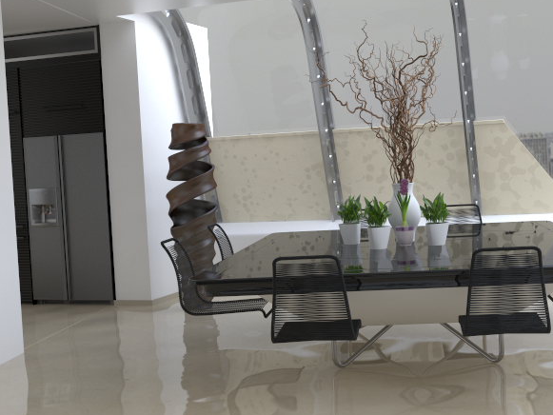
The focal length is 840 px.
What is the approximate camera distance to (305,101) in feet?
30.3

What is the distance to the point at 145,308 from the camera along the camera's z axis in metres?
8.63

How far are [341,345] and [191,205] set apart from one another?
9.37ft

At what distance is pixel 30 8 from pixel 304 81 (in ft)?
9.44

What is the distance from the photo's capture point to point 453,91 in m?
8.59

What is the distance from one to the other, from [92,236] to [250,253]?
3485mm

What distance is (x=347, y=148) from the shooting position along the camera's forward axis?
9.16m

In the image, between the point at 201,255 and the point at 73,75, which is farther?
the point at 73,75

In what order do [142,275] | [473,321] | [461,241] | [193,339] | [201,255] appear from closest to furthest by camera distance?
[473,321] → [461,241] → [193,339] → [201,255] → [142,275]

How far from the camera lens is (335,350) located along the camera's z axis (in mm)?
5563

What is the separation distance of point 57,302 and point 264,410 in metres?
5.11

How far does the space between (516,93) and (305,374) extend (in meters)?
4.24

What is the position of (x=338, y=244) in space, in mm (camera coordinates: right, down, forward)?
(464, 273, 6293)

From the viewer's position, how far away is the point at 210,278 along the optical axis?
4779 millimetres

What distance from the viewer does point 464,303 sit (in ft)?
16.5

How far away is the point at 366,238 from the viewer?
661 centimetres

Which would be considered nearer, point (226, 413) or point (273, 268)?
point (273, 268)

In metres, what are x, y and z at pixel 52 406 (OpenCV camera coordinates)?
(-1.33, 1.19, 5.20)

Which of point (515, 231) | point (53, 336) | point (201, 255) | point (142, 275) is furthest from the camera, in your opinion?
point (142, 275)

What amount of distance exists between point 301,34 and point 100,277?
3310mm

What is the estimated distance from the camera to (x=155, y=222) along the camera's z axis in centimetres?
892

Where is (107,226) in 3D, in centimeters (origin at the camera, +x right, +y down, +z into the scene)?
(-174, 19, 893)
